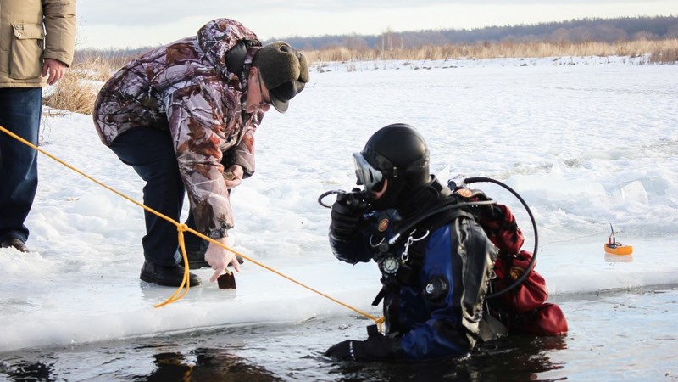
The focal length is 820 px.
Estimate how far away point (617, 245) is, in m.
5.285
